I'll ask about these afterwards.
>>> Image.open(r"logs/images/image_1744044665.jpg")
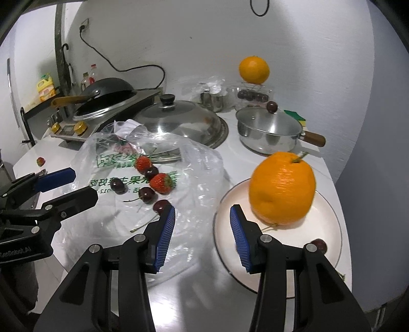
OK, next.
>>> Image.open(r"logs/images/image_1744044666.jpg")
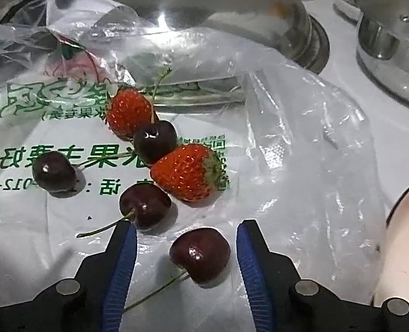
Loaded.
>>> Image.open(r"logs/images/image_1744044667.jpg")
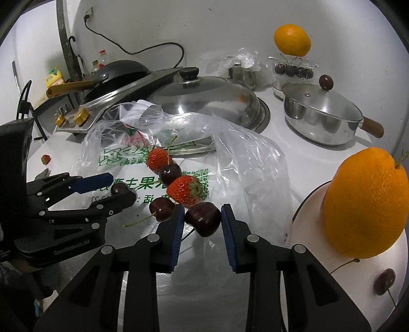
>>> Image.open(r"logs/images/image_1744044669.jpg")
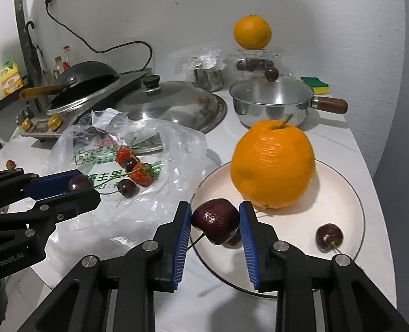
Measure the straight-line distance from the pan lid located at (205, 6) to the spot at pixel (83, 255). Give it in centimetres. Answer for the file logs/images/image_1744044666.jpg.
22.6 centimetres
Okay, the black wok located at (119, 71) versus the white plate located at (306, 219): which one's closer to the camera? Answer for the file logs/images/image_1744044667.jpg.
The white plate
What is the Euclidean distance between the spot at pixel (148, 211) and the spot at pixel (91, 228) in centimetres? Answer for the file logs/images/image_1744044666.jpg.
4.0 centimetres
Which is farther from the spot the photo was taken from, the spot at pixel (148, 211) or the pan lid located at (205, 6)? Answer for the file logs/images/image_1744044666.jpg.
The pan lid located at (205, 6)
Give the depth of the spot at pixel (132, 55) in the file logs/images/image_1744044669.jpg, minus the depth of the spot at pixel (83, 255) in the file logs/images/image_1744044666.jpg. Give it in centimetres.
53.0 centimetres
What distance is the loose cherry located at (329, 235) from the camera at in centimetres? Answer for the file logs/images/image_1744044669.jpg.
16.0 centimetres
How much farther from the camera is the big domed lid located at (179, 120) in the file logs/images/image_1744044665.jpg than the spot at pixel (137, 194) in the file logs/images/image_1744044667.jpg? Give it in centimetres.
16.8 centimetres
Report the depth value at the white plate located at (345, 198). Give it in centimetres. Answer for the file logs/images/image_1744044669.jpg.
19.2 centimetres
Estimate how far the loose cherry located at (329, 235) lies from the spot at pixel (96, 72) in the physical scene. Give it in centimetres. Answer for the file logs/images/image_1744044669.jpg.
75.3 centimetres
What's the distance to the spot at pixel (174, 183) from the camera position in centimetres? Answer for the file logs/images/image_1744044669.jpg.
23.0 centimetres
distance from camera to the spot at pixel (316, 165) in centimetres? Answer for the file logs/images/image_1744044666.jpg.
14.3 centimetres
